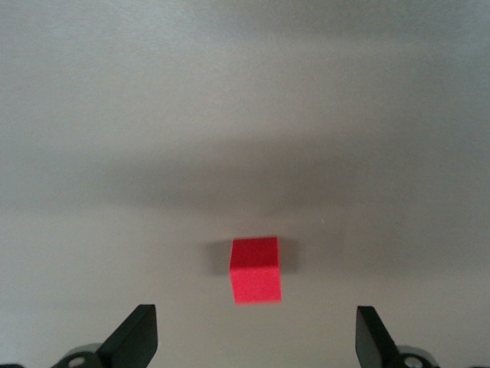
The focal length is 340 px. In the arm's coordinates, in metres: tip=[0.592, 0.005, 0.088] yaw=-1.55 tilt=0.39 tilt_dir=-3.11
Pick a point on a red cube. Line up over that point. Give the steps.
Red cube: pixel (255, 269)
Where the gripper would land: (263, 223)
Gap right in the image ≈ -0.004 m
Gap up in the image ≈ -0.017 m
Image right, in the arm's axes = (cos(yaw), sin(yaw)) = (cos(-1.55), sin(-1.55)) = (0.021, -1.000)
Image up, in the arm's axes = (-sin(yaw), cos(yaw)) = (1.000, 0.021)
Move = gap right × image right + gap up × image up = -0.004 × (0.021, -1.000) + (-0.017) × (1.000, 0.021) = (-0.017, 0.004) m
Target = tip + move = (0.592, 0.005) + (-0.017, 0.004) = (0.575, 0.009) m
Length of the move = √((-0.017)² + 0.004²) = 0.017 m
Already lined up (within 0.02 m)? 0.017 < 0.02, so yes
